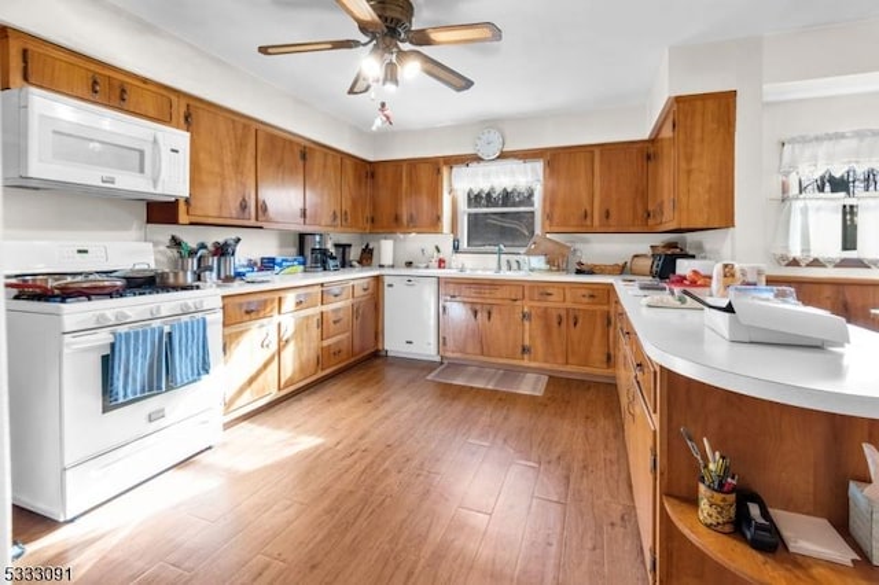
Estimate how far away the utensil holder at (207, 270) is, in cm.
295.7
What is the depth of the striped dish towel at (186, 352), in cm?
231.1
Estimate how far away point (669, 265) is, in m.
3.383
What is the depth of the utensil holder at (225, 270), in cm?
311.5
